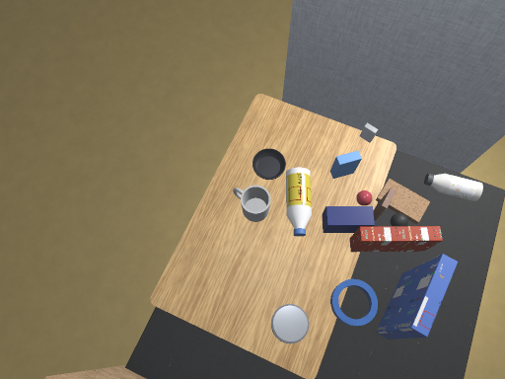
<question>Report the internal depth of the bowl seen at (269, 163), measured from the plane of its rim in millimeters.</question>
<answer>21 mm</answer>
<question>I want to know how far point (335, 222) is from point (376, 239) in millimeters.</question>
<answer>102 mm</answer>
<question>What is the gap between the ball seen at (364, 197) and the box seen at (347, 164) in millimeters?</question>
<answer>59 mm</answer>
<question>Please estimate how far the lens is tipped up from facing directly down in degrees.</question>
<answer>21 degrees</answer>
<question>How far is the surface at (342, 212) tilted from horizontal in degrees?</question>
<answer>0 degrees</answer>
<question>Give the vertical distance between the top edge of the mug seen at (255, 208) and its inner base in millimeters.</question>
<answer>74 mm</answer>
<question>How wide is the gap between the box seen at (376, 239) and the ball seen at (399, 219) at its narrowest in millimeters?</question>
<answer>16 mm</answer>
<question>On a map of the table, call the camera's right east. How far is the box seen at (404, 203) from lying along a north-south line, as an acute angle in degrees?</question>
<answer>55 degrees</answer>
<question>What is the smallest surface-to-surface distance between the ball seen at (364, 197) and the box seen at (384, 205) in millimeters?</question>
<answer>16 mm</answer>
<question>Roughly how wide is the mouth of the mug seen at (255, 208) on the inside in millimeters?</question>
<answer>64 mm</answer>
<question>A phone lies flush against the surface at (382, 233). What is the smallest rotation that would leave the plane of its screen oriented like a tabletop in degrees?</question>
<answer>0 degrees</answer>
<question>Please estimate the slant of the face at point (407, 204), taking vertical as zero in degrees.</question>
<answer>90 degrees</answer>
